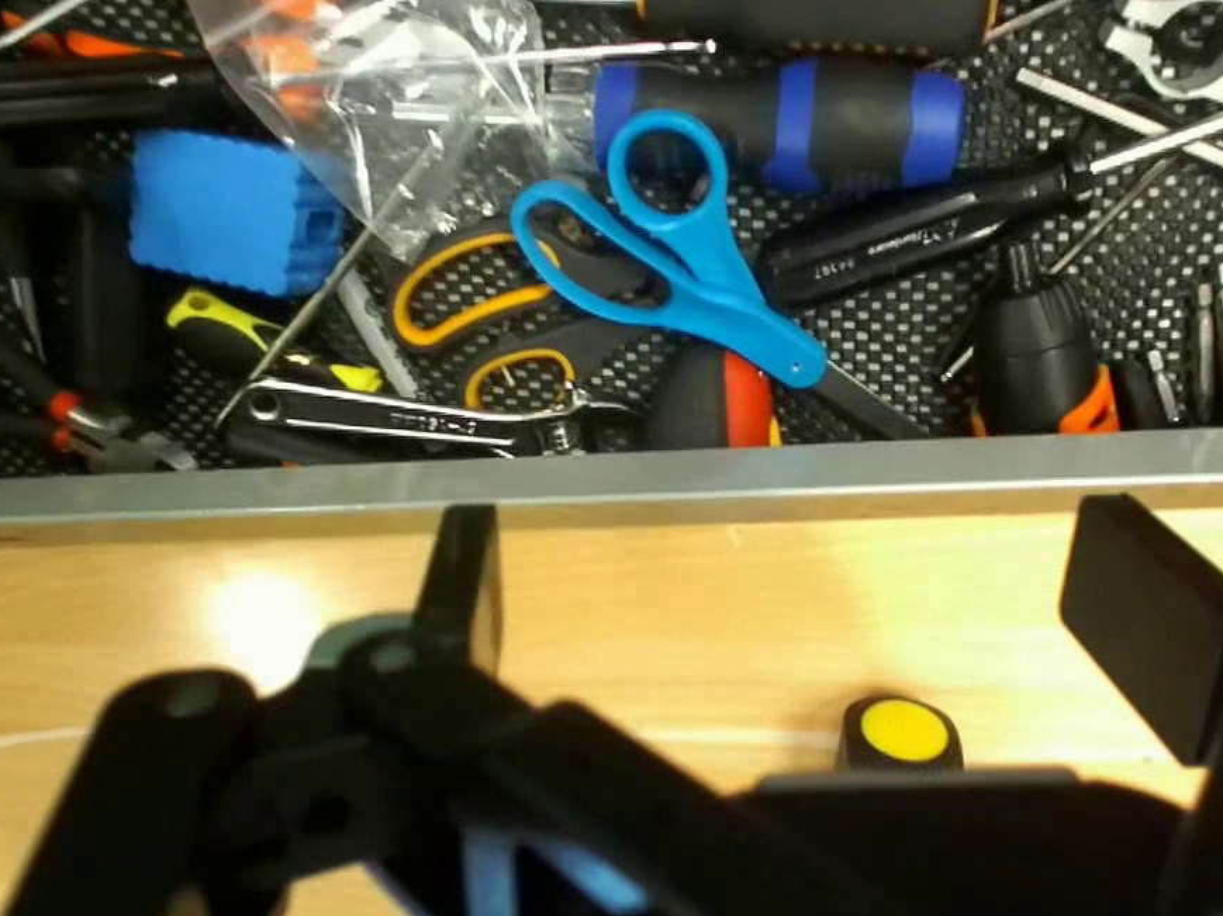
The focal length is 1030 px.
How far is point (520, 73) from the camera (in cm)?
38.2
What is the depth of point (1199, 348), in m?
0.411
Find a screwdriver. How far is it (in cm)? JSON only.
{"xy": [883, 237], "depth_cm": 38.3}
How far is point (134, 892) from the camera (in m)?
0.080
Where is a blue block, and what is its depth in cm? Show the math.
Pixel: (238, 215)
Opposite edges: (134, 194), (341, 233)
Size in pixels = sqrt((341 - 134)**2 + (233 - 194)**2) = 211 px
Actual size ~ 7.5 cm
Distance = focal length * actual size / size in pixels = 1030 * 7.5 / 211 = 36.6 cm
